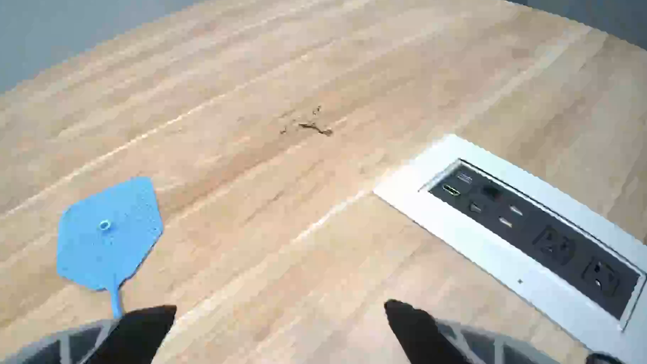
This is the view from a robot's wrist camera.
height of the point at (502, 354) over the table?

approximately 14.3 centimetres

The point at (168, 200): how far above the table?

approximately 0.0 centimetres

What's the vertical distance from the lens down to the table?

approximately 22.6 centimetres

